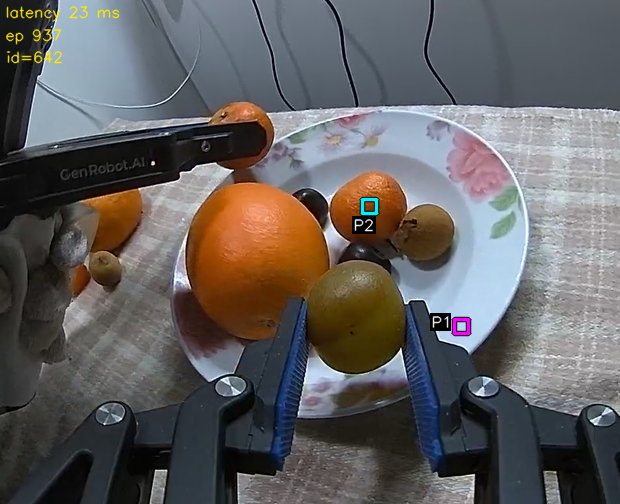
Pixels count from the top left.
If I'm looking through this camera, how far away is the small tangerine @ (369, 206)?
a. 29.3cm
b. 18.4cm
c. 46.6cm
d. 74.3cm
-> b
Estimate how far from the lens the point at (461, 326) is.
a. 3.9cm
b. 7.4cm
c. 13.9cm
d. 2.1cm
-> c
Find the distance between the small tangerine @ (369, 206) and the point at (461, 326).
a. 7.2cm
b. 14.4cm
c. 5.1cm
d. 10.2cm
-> a
